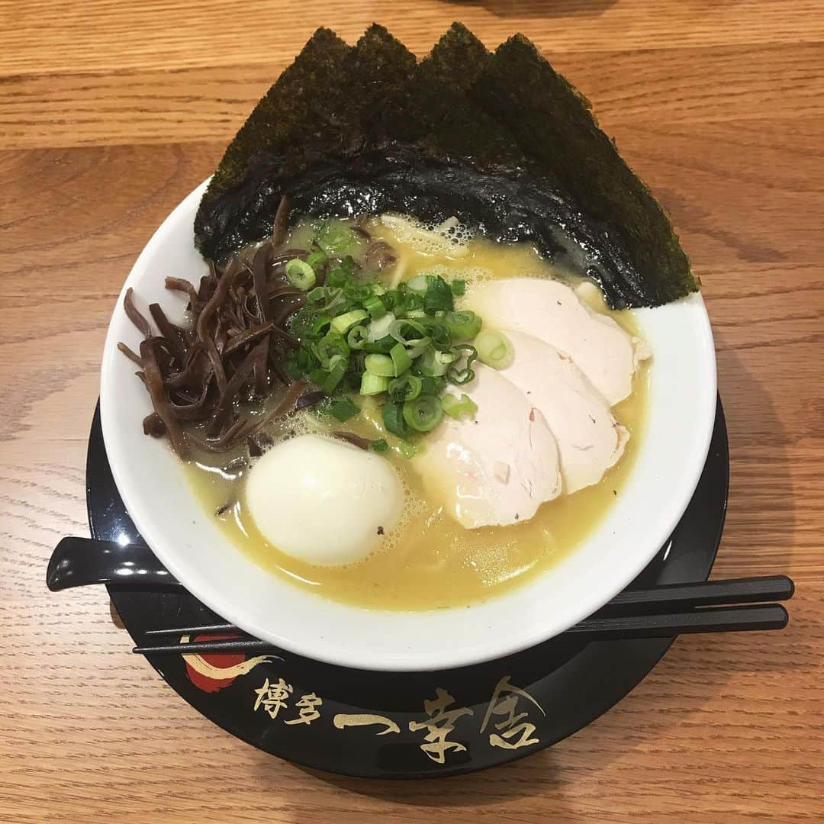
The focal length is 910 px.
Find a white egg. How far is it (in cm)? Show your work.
Pixel: (323, 500)
Endpoints: (247, 487), (400, 511)
Size in the image = sqrt((400 - 247)^2 + (511 - 487)^2) = 155 px
Physical size ≈ 5.3 cm
Distance from the camera = focal length * physical size / size in the image = 910 * 5.3 / 155 = 31.1 cm
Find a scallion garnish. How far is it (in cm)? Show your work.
Pixel: (384, 339)
Endpoints: (286, 268), (475, 407)
Size in the image = sqrt((475 - 286)^2 + (407 - 268)^2) = 235 px
Physical size ≈ 8.6 cm
Distance from the camera = focal length * physical size / size in the image = 910 * 8.6 / 235 = 33.3 cm
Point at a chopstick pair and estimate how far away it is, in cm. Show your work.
Pixel: (603, 625)
Endpoints: (137, 649), (790, 595)
Size in the image = sqrt((790 - 137)^2 + (649 - 595)^2) = 655 px
Physical size ≈ 21.2 cm
Distance from the camera = focal length * physical size / size in the image = 910 * 21.2 / 655 = 29.5 cm
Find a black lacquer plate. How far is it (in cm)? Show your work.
Pixel: (408, 701)
Endpoints: (165, 677), (665, 651)
Size in the image = sqrt((665 - 165)^2 + (677 - 651)^2) = 501 px
Physical size ≈ 17.4 cm
Distance from the camera = focal length * physical size / size in the image = 910 * 17.4 / 501 = 31.6 cm
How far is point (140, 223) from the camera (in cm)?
42.2
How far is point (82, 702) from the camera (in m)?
0.337
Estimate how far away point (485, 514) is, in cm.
31.8
